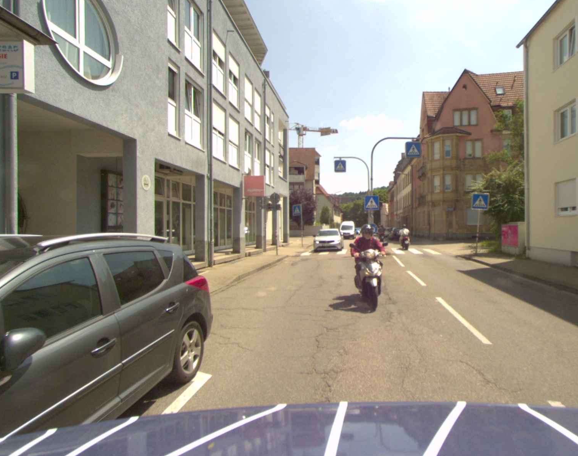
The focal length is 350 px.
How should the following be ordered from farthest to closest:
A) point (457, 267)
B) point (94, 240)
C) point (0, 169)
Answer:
point (457, 267), point (94, 240), point (0, 169)

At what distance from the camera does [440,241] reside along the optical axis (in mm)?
32644

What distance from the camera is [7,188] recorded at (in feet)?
20.2

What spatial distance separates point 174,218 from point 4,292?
13.4 meters

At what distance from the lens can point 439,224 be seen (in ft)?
111

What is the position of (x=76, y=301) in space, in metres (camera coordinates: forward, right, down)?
(2.62, -1.39, 0.49)

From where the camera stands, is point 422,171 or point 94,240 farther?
point 422,171

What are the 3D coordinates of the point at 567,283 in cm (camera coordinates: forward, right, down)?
(882, 799, 159)

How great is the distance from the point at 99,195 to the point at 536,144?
15.9m

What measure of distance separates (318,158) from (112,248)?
5629 centimetres

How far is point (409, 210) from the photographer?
53601 mm

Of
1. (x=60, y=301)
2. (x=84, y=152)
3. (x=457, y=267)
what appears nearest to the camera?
(x=60, y=301)

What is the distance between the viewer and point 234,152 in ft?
54.8

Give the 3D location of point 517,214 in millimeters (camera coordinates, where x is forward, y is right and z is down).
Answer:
(15484, 11225, -639)

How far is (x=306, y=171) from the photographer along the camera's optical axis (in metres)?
58.8

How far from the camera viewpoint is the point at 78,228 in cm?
1004

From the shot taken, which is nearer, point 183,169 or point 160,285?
point 160,285

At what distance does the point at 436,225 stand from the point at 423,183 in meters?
8.78

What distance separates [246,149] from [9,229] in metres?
13.1

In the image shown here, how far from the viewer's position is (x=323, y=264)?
15.1 meters

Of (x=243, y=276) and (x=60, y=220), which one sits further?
(x=243, y=276)

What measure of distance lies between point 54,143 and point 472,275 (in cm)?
1276

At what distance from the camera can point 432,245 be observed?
2749 centimetres
